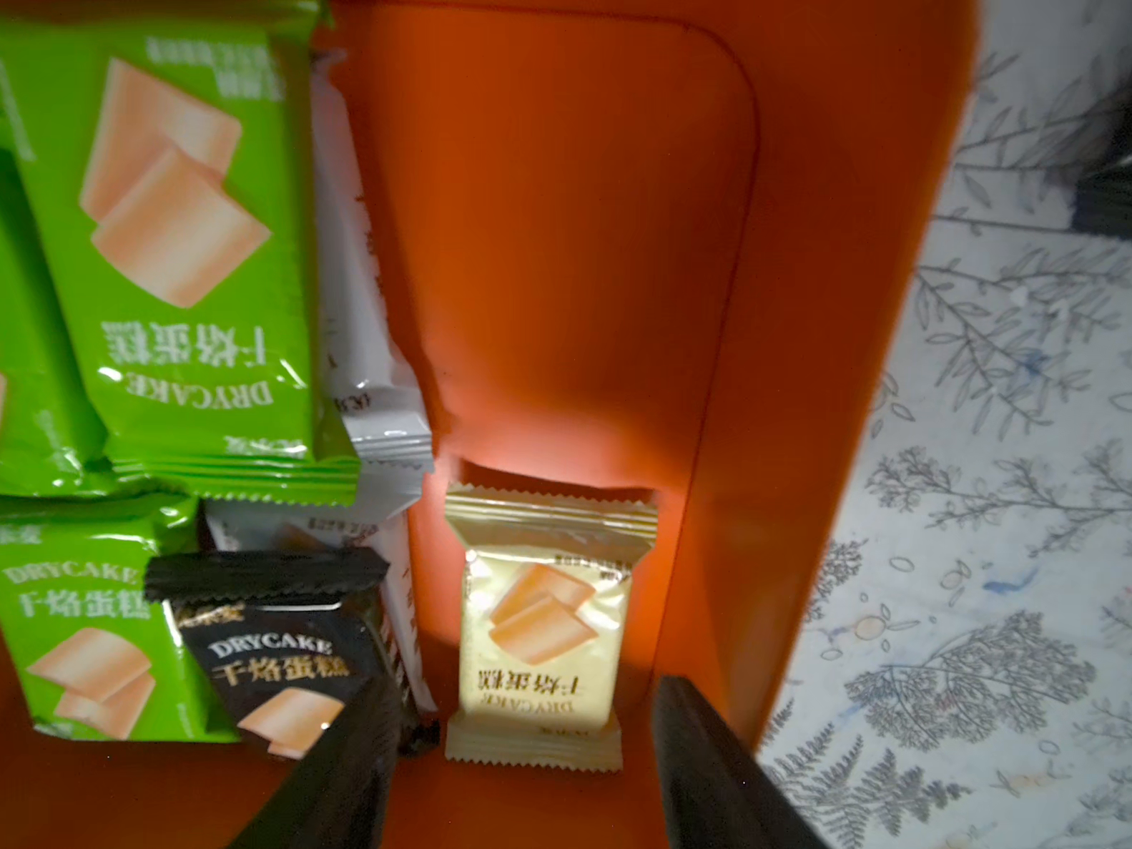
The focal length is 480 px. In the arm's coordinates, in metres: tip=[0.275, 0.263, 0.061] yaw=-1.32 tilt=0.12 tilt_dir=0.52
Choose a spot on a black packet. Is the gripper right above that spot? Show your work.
Black packet: pixel (282, 624)
Going straight down, the gripper lands at: (532, 595)
Gap right in the image ~ -0.055 m
Gap up in the image ~ 0.007 m, ignoring height (the point only appears below the landing spot because of the viewpoint)
Image right, in the arm's axes = (cos(yaw), sin(yaw)) = (cos(-1.32), sin(-1.32)) = (0.248, -0.969)
Image up, in the arm's axes = (-sin(yaw), cos(yaw)) = (0.969, 0.248)
Move = gap right * image right + gap up * image up = -0.055 * (0.248, -0.969) + 0.007 * (0.969, 0.248) = (-0.007, 0.055) m
New position = tip + move = (0.275, 0.263) + (-0.007, 0.055) = (0.268, 0.318) m
Length of the move = sqrt((-0.007)**2 + 0.055**2) = 0.055 m
Lined up (within 0.02 m)? 0.055 >= 0.02, so no
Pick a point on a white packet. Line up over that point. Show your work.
White packet: pixel (372, 380)
Going straight down, the gripper lands at: (532, 595)
Gap right in the image ~ -0.036 m
Gap up in the image ~ 0.054 m
Image right, in the arm's axes = (cos(yaw), sin(yaw)) = (cos(-1.32), sin(-1.32)) = (0.248, -0.969)
Image up, in the arm's axes = (-sin(yaw), cos(yaw)) = (0.969, 0.248)
Move = gap right * image right + gap up * image up = -0.036 * (0.248, -0.969) + 0.054 * (0.969, 0.248) = (0.043, 0.048) m
New position = tip + move = (0.275, 0.263) + (0.043, 0.048) = (0.318, 0.311) m
Length of the move = sqrt(0.043**2 + 0.048**2) = 0.064 m
Lined up already (within 0.02 m)? 0.064 >= 0.02, so no
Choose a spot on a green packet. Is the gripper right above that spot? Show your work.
Green packet: pixel (110, 677)
Going straight down, the gripper lands at: (532, 595)
Gap right in the image ~ -0.104 m
Gap up in the image ~ -0.015 m
Image right, in the arm's axes = (cos(yaw), sin(yaw)) = (cos(-1.32), sin(-1.32)) = (0.248, -0.969)
Image up, in the arm's axes = (-sin(yaw), cos(yaw)) = (0.969, 0.248)
Move = gap right * image right + gap up * image up = -0.104 * (0.248, -0.969) + (-0.015) * (0.969, 0.248) = (-0.040, 0.097) m
New position = tip + move = (0.275, 0.263) + (-0.040, 0.097) = (0.235, 0.360) m
Length of the move = sqrt((-0.040)**2 + 0.097**2) = 0.105 m
Lined up (within 0.02 m)? 0.105 >= 0.02, so no
